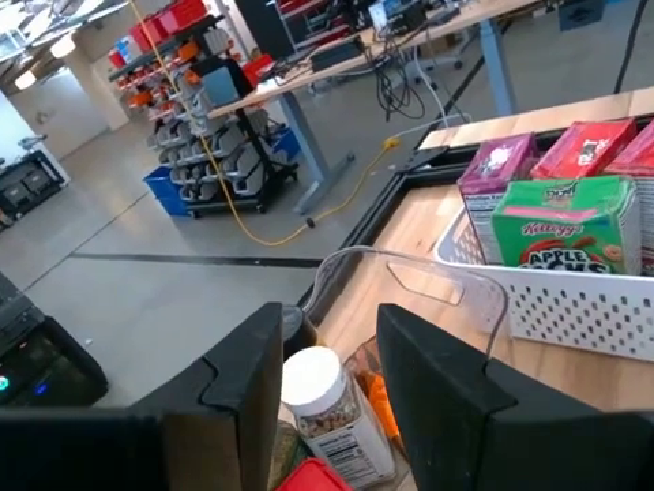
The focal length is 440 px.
Measured from the camera, the farther of pixel [124, 311] and pixel [41, 197] is pixel [41, 197].
Pixel [451, 154] has a depth from the camera of 0.65 m.
The depth of pixel [47, 98] is 4.66 m.
The distance between the lens and pixel [26, 322] is 1.99 m.
The distance from pixel [26, 322] to pixel [102, 315] is 0.89 m.
The distance from pixel [451, 154] to pixel [41, 197] is 5.45 m.
The distance between the lens and pixel [102, 315] is 2.88 m.
Measured from the camera, pixel [47, 207] is 4.96 m away.
